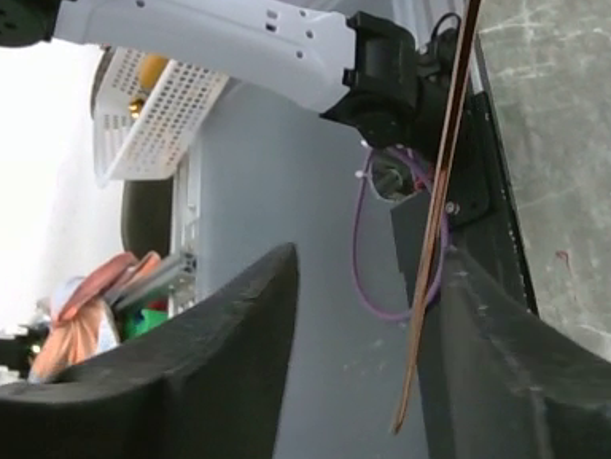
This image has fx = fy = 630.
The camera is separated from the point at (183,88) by 90 centimetres.
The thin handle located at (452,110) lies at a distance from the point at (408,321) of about 19 centimetres.
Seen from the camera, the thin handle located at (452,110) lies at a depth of 54 centimetres.
